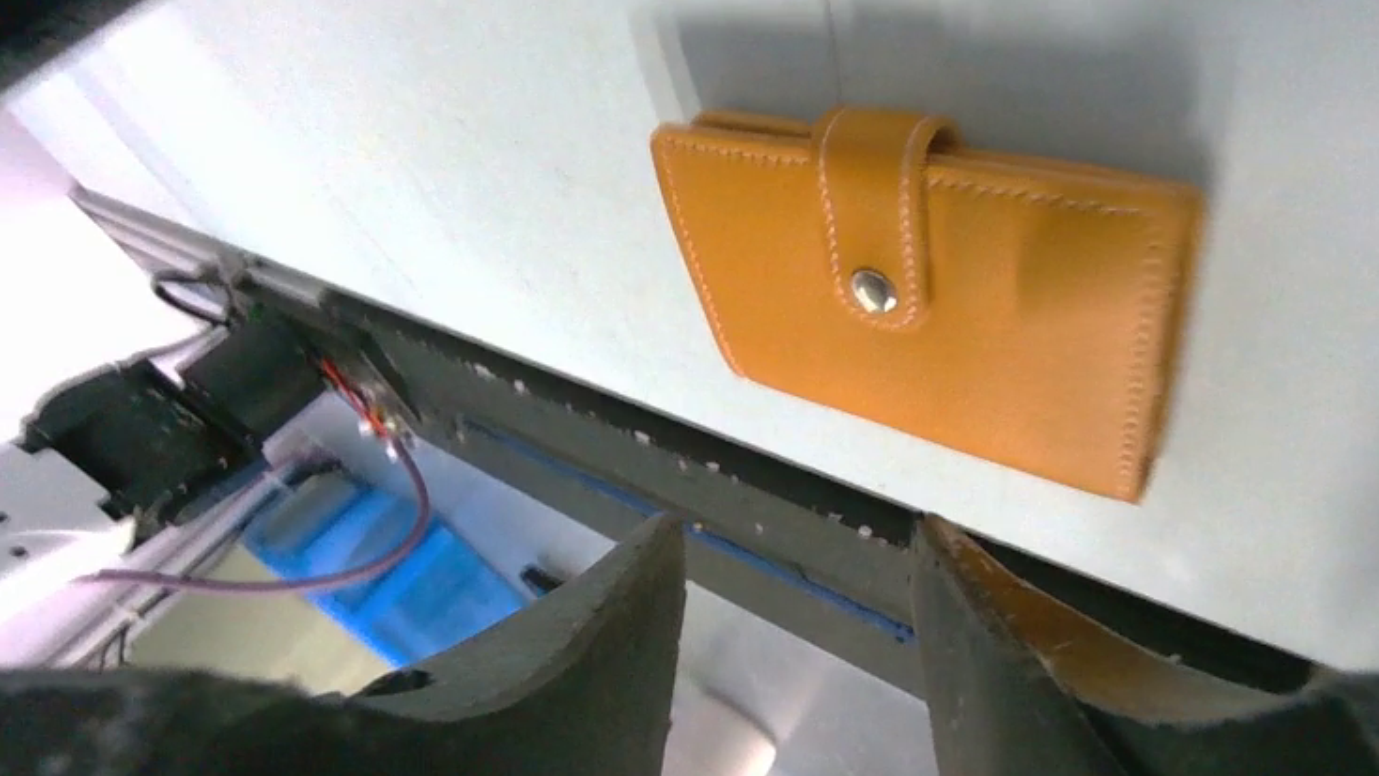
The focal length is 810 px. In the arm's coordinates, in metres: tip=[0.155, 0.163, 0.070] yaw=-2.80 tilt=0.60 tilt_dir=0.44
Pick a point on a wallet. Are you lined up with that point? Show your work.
Wallet: at (940, 284)
Where the gripper would land if lowered straight down: (914, 372)
Gap right in the picture: about 0.003 m
Gap up in the picture: about 0.026 m
Picture right, in the arm's axes = (cos(yaw), sin(yaw)) = (cos(-2.80), sin(-2.80)) = (-0.942, -0.335)
Picture up, in the arm's axes = (-sin(yaw), cos(yaw)) = (0.335, -0.942)
Move = gap right * picture right + gap up * picture up = 0.003 * (-0.942, -0.335) + 0.026 * (0.335, -0.942) = (0.006, -0.025) m
Target = tip + move = (0.155, 0.163) + (0.006, -0.025) = (0.161, 0.138) m
Length of the move = sqrt(0.006^2 + (-0.025)^2) = 0.026 m
Lined up (within 0.02 m)? 0.026 >= 0.02, so no
